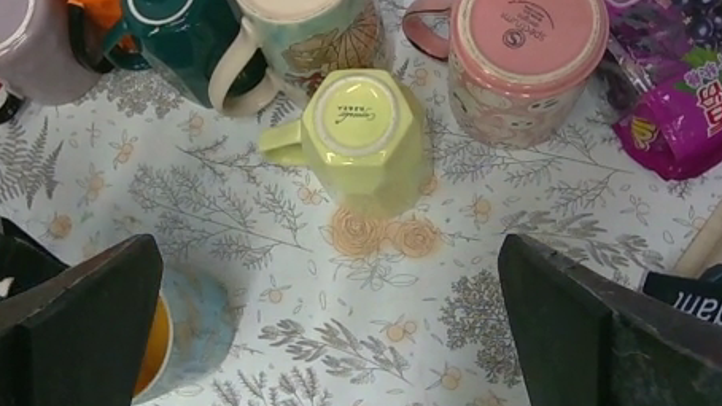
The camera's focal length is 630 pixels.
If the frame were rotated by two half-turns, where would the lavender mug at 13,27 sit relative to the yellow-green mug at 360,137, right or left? Left.
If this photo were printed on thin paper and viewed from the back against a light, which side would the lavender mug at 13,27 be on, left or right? Right.
